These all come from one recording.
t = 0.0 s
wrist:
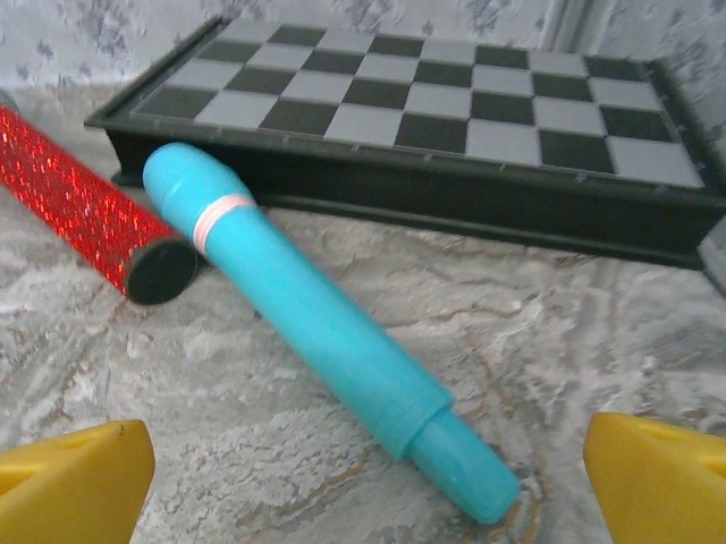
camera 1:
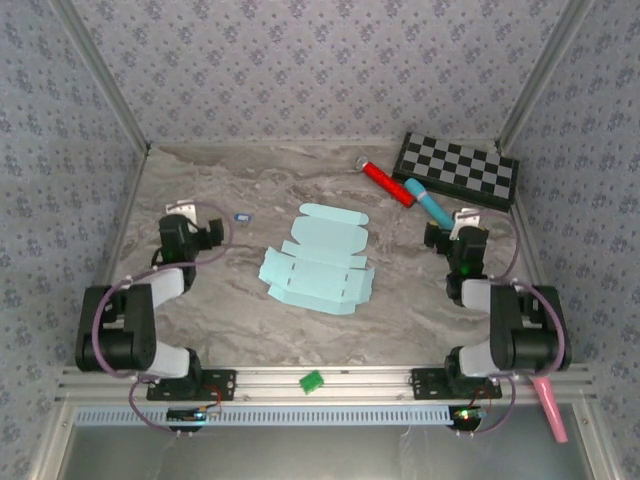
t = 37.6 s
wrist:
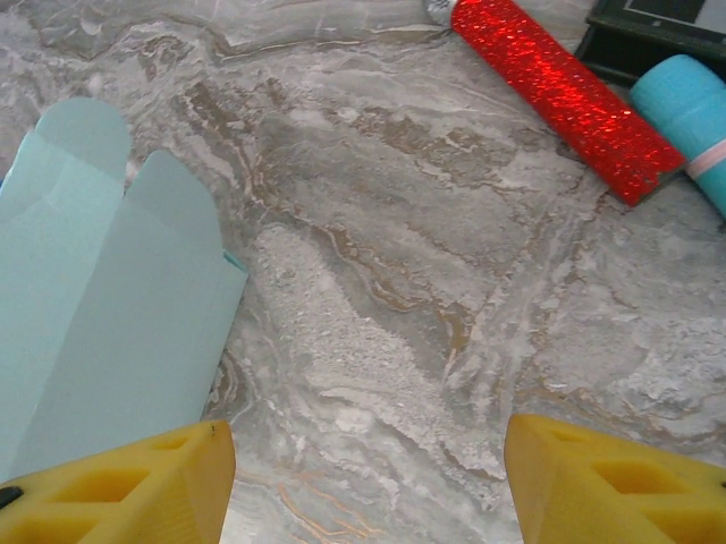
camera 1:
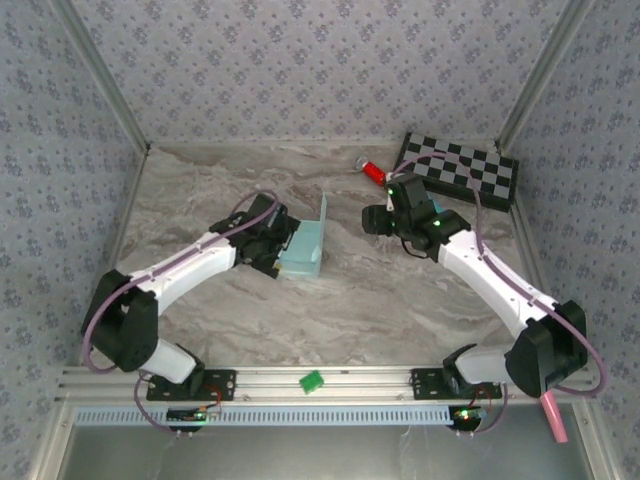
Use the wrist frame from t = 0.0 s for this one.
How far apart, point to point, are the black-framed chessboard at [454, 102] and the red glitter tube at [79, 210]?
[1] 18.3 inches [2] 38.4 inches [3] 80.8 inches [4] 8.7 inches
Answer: [4]
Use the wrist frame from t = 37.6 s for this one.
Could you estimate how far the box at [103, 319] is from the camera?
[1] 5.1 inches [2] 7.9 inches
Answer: [2]
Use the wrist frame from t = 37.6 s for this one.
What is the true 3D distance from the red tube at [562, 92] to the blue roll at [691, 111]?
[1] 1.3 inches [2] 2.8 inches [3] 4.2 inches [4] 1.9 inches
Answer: [2]
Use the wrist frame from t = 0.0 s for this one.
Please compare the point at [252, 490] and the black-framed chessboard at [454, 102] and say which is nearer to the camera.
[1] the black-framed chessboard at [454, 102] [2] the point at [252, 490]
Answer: [2]
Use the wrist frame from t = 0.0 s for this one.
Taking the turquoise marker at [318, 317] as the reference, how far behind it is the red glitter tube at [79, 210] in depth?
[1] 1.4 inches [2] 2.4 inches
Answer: [1]
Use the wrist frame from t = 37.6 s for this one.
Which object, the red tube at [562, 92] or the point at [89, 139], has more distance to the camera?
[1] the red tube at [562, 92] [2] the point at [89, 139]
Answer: [1]
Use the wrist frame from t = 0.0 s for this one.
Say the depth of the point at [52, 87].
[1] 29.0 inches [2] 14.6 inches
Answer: [2]
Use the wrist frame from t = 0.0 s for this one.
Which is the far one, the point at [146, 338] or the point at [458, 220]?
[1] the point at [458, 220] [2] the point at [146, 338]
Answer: [1]
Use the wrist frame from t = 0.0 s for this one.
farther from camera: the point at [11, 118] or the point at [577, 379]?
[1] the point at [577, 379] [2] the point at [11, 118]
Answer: [2]
